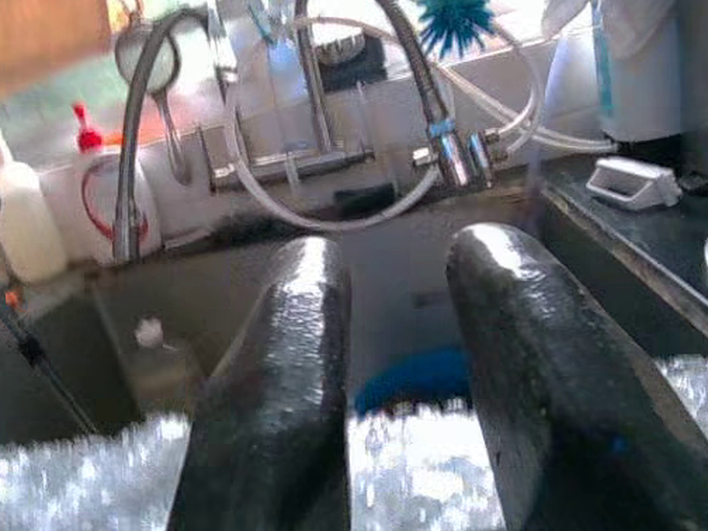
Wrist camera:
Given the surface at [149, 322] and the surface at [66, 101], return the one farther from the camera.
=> the surface at [66, 101]
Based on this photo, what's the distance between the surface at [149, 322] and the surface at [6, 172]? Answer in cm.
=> about 27.5 centimetres
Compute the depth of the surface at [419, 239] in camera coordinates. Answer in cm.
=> about 60.1 centimetres
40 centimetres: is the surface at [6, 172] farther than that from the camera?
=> yes
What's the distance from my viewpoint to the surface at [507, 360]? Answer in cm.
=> about 6.9 centimetres
